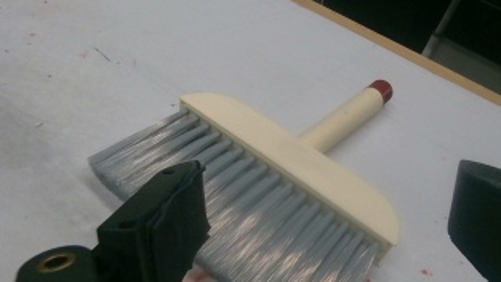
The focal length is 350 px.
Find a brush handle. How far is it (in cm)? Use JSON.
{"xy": [354, 112], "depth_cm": 27.5}
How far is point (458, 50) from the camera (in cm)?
152.8
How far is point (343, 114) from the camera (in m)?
0.269
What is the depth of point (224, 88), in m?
0.284
